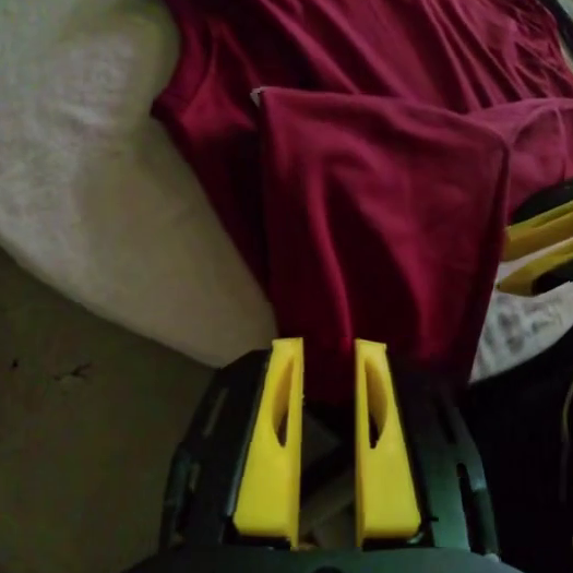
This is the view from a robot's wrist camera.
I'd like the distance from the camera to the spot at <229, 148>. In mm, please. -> The camera is 173 mm from the spot at <229, 148>.
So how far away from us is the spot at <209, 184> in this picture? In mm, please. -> It's roughly 171 mm from the lens.
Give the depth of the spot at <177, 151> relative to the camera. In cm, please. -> 17.5 cm, roughly.
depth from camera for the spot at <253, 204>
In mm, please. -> Around 174 mm.
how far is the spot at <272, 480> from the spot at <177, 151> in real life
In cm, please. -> Around 18.0 cm.
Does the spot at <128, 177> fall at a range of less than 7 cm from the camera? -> no
